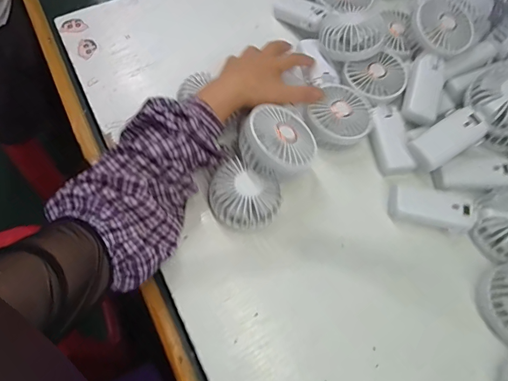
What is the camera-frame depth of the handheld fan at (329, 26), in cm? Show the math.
Opposite edges: (273, 15), (386, 33)
Physical span across the view ≈ 16.7 cm
Span in pixels = √((386 - 273)² + (33 - 15)²) = 114 px
Focal length ≈ 390 px
Depth = focal length · physical span / span in pixels = 390 · 16.7 / 114 = 57.1 cm
